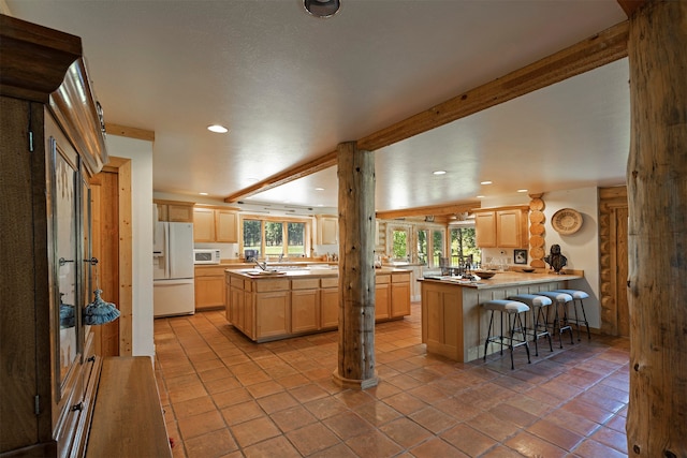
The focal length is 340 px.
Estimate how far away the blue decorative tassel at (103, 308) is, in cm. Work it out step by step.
Edges: (82, 313), (120, 312)
True size ≈ 13.4 cm
Size in pixels = sqrt((120 - 82)^2 + (313 - 312)^2) = 38 px
Depth = focal length * true size / size in pixels = 340 * 13.4 / 38 = 119.9 cm
